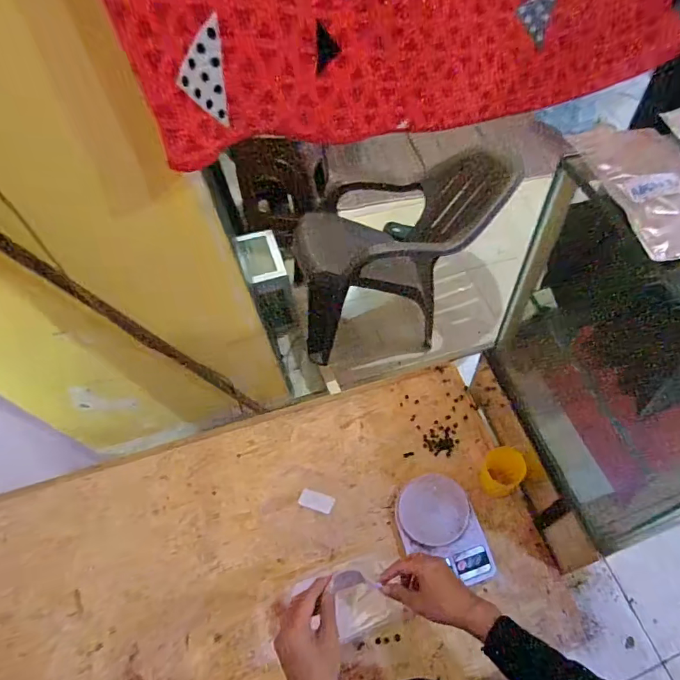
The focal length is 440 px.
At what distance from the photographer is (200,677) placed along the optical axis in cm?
68.0

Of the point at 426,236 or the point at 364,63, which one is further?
the point at 426,236

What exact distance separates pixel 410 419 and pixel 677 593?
116.8 centimetres

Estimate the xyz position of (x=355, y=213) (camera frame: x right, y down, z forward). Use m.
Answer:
(0.121, -0.653, 2.465)

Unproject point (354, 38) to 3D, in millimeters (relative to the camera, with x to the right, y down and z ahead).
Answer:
(41, -530, 853)

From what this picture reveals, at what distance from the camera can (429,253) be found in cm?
155.8

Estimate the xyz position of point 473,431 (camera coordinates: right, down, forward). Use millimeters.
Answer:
(277, 190, 849)

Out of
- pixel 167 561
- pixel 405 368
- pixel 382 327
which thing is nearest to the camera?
pixel 167 561

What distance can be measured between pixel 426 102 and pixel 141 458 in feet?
3.019

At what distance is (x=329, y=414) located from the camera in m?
0.909

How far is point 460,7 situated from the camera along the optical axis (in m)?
0.865

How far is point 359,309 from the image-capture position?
1966mm

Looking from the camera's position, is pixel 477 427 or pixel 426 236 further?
pixel 426 236

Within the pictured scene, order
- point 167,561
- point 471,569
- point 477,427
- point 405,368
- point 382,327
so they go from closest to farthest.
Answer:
point 471,569
point 167,561
point 477,427
point 405,368
point 382,327

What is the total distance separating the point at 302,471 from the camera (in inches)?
33.06

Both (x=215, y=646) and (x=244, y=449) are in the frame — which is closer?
(x=215, y=646)

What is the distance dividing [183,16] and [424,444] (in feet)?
2.544

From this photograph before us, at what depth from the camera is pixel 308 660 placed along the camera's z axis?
1.540 feet

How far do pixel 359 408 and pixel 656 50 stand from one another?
117.5 centimetres

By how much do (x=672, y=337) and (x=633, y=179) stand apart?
22.0cm

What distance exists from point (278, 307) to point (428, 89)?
98.2 centimetres

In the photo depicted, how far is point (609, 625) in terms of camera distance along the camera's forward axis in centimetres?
117.9

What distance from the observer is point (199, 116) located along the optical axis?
2.643 feet
